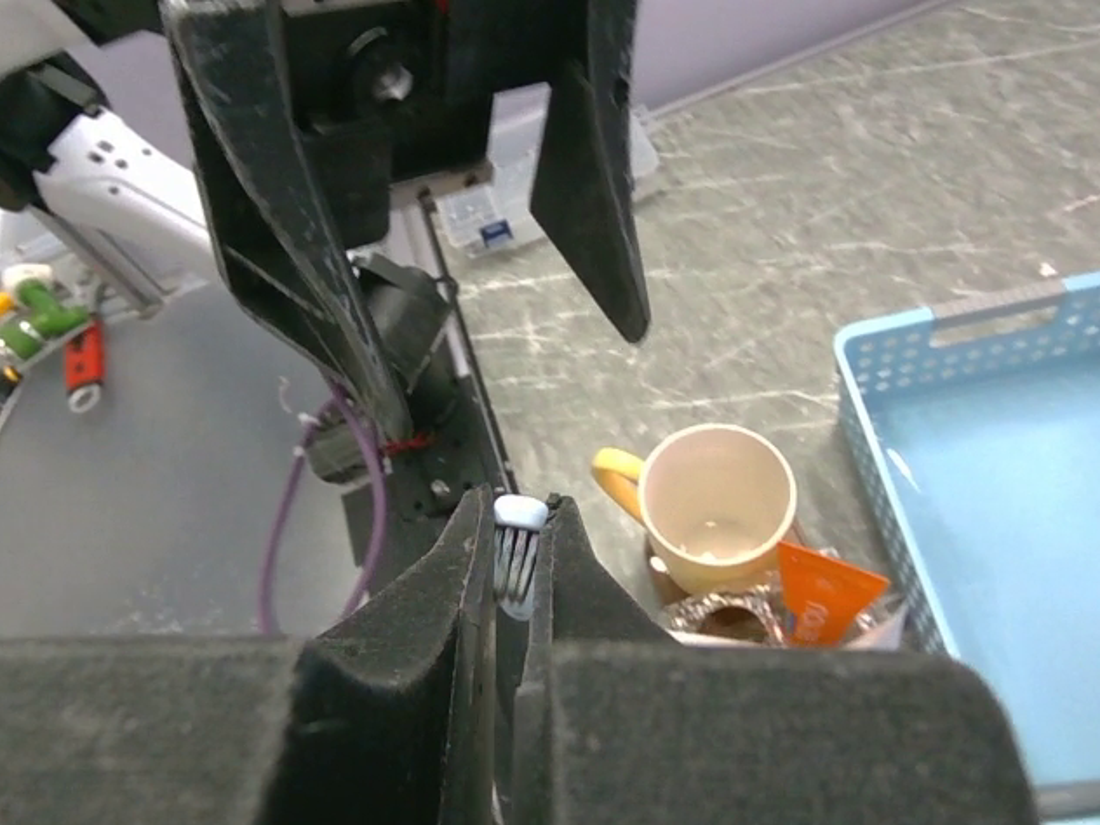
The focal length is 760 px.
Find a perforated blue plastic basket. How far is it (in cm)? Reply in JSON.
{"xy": [1064, 435], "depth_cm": 49.5}
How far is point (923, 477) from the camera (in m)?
0.503
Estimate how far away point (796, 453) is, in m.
0.534
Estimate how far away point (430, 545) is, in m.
0.552
